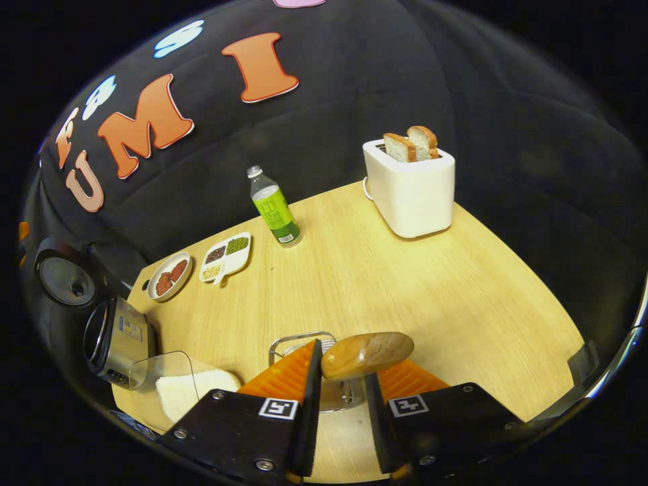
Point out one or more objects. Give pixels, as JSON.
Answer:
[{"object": "wire holder", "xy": [300, 343]}, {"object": "spoon", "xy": [367, 354]}, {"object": "cooker", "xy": [114, 334]}]

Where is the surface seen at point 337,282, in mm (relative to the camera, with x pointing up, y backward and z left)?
(-75, -356, -22)

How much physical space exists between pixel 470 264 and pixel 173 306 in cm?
67.7

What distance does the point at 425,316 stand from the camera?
252 millimetres

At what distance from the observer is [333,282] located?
0.359 metres

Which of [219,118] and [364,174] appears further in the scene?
[364,174]

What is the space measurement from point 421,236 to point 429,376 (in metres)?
0.329

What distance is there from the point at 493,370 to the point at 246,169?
0.738m

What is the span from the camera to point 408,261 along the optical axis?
337 millimetres

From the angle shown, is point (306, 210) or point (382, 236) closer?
point (382, 236)

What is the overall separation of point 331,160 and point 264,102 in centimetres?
28.0

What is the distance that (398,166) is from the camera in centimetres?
27.9

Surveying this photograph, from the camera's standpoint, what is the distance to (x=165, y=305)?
466mm

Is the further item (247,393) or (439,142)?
(439,142)

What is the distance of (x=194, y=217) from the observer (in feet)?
2.128

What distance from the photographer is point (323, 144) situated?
21.87 inches

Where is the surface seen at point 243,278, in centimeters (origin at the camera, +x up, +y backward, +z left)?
(-8.7, -44.4, 17.7)

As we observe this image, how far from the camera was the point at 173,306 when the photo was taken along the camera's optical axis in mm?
450
